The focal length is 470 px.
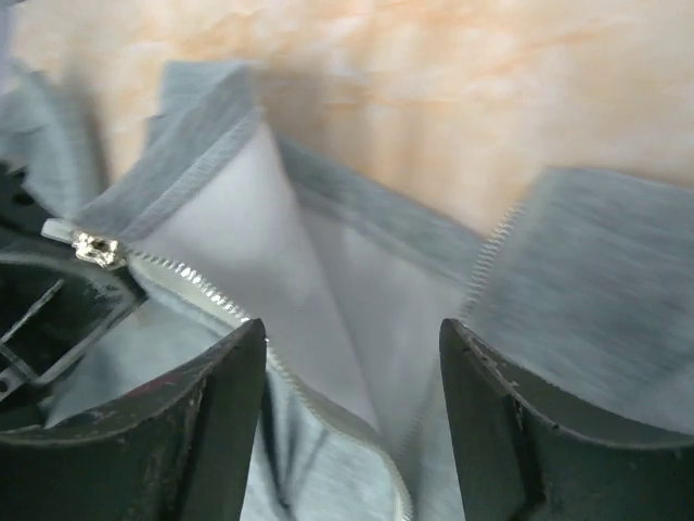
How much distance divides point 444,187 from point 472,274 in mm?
41

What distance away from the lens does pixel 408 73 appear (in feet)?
0.68

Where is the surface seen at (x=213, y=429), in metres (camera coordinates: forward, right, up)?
(0.092, -0.026, -0.033)

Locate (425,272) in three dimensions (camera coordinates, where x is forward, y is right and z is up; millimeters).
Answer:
(184, 31, -5)

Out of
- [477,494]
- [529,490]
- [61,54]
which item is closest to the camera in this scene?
[529,490]

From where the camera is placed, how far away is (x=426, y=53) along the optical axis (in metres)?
0.20

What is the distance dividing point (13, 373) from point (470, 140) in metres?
0.21

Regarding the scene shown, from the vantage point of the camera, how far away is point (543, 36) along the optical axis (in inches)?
6.62

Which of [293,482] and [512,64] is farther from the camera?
[293,482]

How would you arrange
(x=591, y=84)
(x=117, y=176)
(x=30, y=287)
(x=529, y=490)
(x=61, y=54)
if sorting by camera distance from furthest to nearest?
(x=61, y=54), (x=117, y=176), (x=30, y=287), (x=591, y=84), (x=529, y=490)

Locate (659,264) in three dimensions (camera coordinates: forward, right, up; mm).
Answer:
(139, 96, -1)

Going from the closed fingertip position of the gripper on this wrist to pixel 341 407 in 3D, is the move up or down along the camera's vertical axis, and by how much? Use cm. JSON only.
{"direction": "down", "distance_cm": 3.5}

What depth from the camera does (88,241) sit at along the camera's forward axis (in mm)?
163

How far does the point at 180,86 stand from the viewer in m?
0.28

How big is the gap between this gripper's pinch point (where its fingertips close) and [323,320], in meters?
0.05

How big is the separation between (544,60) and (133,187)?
0.515 feet

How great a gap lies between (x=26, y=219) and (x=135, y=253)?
0.204ft

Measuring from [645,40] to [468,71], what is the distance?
62mm

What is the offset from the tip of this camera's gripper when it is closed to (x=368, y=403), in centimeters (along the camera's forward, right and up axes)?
(4.3, 0.7, -3.7)

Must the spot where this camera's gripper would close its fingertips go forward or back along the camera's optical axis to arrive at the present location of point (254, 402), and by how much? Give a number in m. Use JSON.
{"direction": "back", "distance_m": 0.021}

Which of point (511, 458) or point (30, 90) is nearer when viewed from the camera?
point (511, 458)

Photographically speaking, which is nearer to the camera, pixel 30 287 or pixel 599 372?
pixel 599 372

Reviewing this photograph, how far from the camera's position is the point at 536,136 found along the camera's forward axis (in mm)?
167

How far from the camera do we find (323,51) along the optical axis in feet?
0.79

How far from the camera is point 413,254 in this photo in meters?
0.19

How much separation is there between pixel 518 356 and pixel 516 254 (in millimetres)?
36

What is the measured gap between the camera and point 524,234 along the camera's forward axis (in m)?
0.17
